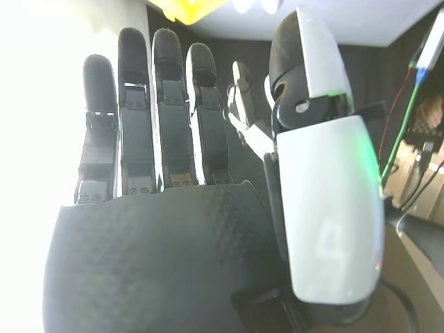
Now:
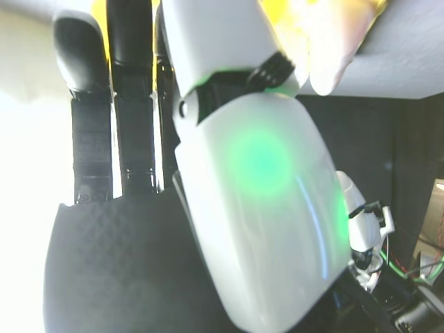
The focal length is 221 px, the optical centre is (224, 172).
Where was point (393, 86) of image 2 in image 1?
[350, 37]
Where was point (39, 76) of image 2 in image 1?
out of view
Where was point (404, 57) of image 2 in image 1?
out of view
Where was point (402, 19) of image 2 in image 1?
out of view
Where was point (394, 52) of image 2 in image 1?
out of view
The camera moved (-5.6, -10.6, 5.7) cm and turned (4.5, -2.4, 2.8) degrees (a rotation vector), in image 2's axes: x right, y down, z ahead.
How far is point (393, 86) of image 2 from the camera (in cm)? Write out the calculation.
Same point in image 1: (350, 37)
Lens distortion: too large to triangulate
Depth ≈ 44.1 cm
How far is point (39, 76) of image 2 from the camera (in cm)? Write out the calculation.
Same point in image 1: out of view, so can't triangulate
Depth ≈ 27.1 cm
